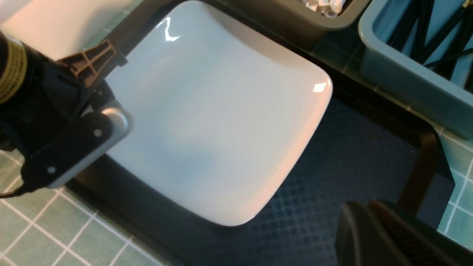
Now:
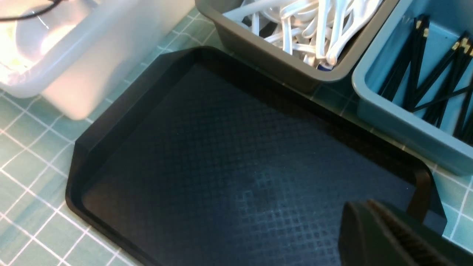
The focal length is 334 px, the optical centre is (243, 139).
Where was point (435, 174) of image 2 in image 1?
[441, 137]
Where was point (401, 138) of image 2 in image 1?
[405, 98]
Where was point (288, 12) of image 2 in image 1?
out of view
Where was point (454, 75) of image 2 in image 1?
[464, 33]
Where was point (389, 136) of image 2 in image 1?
[394, 96]
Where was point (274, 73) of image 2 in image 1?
[271, 25]
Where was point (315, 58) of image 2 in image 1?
[318, 6]
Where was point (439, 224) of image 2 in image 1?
[446, 188]
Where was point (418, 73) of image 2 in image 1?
[426, 31]
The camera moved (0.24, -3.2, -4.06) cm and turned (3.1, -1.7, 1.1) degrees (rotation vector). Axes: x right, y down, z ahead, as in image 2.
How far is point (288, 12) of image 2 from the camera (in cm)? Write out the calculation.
Same point in image 1: out of view, so can't triangulate
Estimated depth ≈ 47.7 cm
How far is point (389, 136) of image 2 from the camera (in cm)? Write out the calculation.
Same point in image 1: (394, 96)
Lens distortion: small
Corrected for the turn = (394, 96) rotated by (-3.1, 1.7, -1.1) degrees = (404, 111)
Shift in y = 111 - 136 = -25 px
Pixels from centre = 111 - 139 = -28 px
Depth = (focal length · move down - pixels from centre · move ahead) / shift = (334 · (-3.2) - (-28) · (-4.06)) / (-25) = (-1068.8 - 113.68) / (-25) = -1182.48 / (-25) = 47.3 cm
